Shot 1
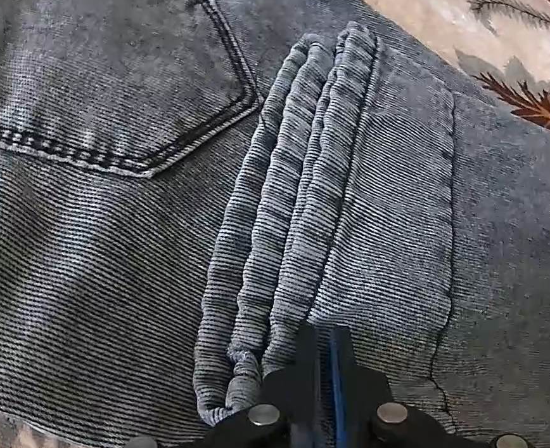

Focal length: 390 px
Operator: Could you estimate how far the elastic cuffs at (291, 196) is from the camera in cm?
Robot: 12.6 cm
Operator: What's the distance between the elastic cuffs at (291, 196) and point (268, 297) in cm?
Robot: 3.4 cm
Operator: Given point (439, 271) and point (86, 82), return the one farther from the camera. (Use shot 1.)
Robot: point (439, 271)
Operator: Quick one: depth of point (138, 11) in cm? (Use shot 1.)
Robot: 12.6 cm
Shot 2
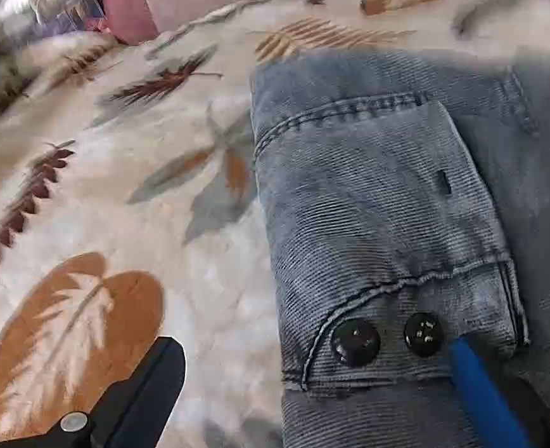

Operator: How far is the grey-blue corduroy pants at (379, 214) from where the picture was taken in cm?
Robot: 13.3 cm
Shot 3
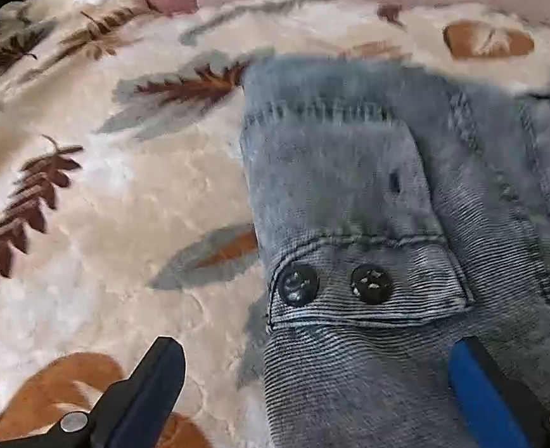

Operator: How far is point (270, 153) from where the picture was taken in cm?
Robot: 16.6 cm
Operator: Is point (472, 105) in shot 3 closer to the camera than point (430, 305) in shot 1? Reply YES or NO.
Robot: NO
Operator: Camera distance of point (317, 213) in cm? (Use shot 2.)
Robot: 14.0 cm
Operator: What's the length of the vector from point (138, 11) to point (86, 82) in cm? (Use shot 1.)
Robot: 4.2 cm
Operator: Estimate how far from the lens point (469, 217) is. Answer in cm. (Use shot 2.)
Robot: 12.4 cm
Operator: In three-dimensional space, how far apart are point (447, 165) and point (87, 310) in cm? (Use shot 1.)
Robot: 14.7 cm
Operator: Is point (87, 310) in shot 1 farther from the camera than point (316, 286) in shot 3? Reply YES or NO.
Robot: NO
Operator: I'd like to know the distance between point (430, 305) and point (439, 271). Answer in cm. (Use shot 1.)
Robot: 1.4 cm
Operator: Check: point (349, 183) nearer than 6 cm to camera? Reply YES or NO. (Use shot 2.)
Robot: NO
